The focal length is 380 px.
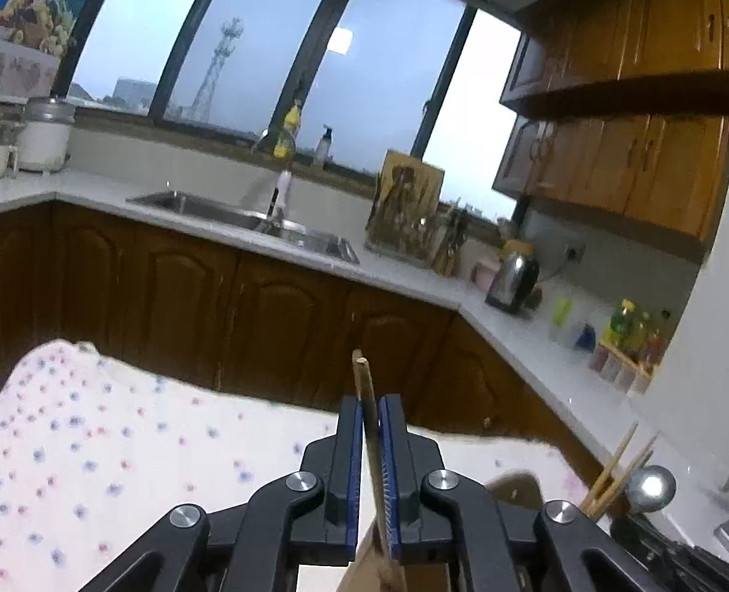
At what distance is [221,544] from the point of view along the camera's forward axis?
0.06m

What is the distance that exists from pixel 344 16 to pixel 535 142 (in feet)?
3.58

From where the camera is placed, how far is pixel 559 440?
0.61 m

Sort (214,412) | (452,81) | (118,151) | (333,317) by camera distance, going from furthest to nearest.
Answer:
(452,81), (118,151), (333,317), (214,412)

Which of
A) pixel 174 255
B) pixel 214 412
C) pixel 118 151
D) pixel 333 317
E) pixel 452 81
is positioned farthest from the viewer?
pixel 452 81

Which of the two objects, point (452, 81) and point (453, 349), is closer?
point (453, 349)

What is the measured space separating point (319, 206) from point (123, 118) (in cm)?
104.3

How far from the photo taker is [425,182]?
4.897ft

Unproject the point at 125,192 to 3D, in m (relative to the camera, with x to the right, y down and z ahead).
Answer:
(-0.858, -0.377, 1.140)

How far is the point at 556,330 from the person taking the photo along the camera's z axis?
1120 mm

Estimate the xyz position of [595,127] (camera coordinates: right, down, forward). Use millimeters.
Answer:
(810, -602, 1072)

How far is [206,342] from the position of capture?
3.589 feet

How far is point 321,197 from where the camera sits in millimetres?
1562

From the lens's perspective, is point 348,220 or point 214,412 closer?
point 214,412

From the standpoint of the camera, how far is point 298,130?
63.67 inches

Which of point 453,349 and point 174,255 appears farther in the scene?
point 453,349

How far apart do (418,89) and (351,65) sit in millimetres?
346

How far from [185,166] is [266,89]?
521 mm

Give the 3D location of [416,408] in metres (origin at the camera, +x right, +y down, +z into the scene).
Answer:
(0.180, 0.388, 1.272)

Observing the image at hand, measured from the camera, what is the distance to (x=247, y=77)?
1.52m

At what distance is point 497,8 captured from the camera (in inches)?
59.53

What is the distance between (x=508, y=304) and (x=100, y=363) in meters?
1.22

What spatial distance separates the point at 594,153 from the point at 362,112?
1056 mm
